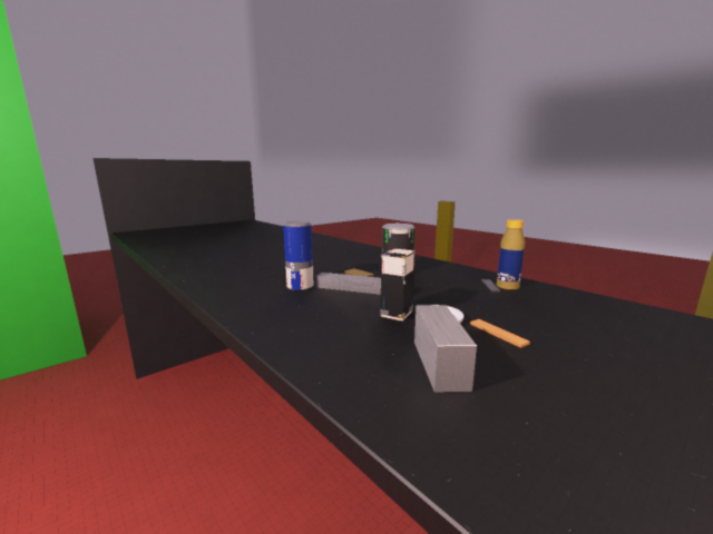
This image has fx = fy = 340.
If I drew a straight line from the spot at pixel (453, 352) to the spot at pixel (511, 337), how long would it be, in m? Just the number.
0.171
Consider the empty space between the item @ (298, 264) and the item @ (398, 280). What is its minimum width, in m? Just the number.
0.179
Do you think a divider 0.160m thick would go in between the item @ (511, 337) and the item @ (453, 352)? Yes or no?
No.
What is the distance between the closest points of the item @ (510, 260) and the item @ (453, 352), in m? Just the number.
0.288
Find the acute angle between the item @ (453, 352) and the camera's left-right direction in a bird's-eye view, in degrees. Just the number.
88
